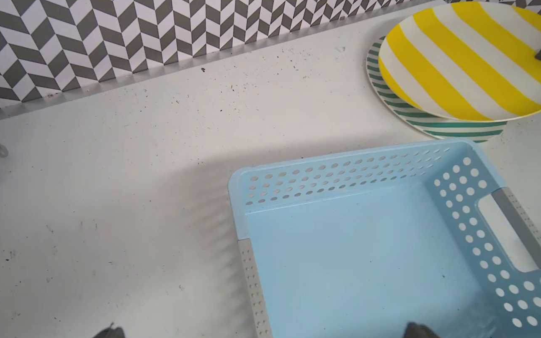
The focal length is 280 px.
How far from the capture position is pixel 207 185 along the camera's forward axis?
350mm

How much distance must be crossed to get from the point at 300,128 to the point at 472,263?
0.26 metres

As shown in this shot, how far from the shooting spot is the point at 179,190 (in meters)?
0.34

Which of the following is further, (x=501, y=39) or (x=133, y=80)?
(x=501, y=39)

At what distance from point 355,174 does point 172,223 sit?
0.721 feet

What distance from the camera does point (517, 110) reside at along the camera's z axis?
45.5 cm

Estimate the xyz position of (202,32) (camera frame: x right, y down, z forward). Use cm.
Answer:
(-11.1, -20.6, 44.7)

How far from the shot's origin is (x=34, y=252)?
0.27 metres

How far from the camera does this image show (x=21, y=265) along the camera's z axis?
0.26 m

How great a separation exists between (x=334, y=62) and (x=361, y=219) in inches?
11.28

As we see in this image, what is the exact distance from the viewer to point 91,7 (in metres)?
0.33

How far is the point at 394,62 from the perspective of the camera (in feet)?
1.74

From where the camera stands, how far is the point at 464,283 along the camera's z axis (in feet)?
1.17

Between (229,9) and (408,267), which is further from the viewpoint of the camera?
(229,9)

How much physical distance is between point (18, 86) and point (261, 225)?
370 mm

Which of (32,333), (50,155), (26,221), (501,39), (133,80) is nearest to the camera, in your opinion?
(32,333)

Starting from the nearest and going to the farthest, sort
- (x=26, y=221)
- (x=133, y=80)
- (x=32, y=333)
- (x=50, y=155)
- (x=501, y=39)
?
(x=32, y=333) → (x=26, y=221) → (x=50, y=155) → (x=133, y=80) → (x=501, y=39)

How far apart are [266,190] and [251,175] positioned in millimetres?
37

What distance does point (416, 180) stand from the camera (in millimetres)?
401

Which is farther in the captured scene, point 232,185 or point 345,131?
point 345,131

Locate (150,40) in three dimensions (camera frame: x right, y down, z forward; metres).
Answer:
(-0.181, -0.181, 0.406)

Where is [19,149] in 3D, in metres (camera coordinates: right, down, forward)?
(-0.320, -0.023, 0.321)

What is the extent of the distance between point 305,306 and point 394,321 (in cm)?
9.7
